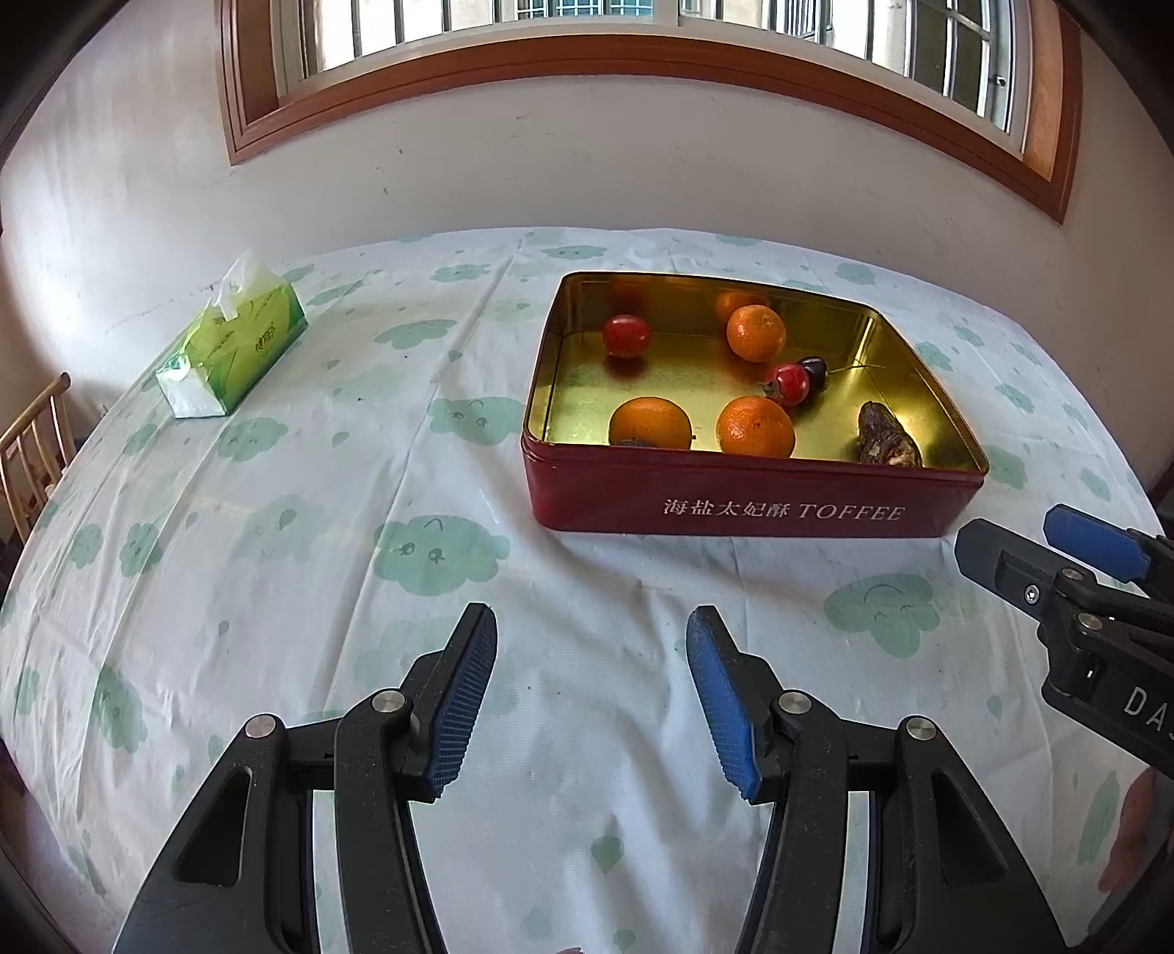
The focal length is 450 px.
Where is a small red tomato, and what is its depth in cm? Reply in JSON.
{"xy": [625, 332], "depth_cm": 27.8}
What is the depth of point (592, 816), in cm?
12.7
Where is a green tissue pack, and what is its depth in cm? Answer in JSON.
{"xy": [254, 319], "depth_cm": 28.7}
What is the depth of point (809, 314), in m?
0.29
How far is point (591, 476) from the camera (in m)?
0.18
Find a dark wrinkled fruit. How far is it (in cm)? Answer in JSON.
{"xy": [886, 442], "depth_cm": 20.6}
